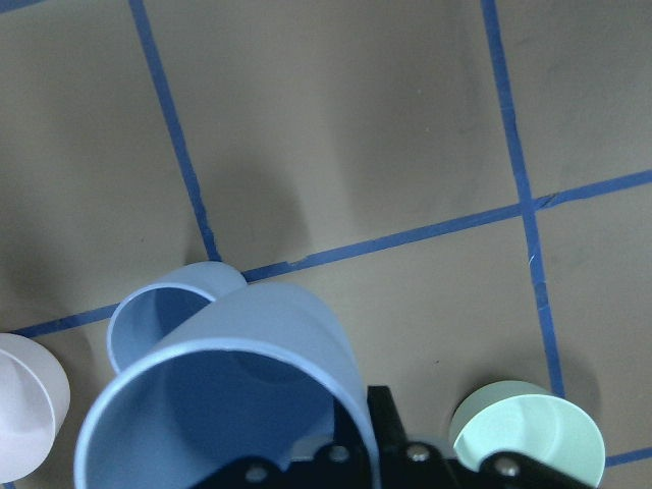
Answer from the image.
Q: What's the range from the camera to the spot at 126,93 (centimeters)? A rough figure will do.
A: about 35 cm
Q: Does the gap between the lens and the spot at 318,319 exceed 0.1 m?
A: yes
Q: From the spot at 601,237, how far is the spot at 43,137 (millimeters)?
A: about 432 mm
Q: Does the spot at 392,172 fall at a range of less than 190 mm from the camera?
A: no
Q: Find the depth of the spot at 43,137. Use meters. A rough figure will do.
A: about 0.35 m
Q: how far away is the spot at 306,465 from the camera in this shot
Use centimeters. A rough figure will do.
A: about 11 cm
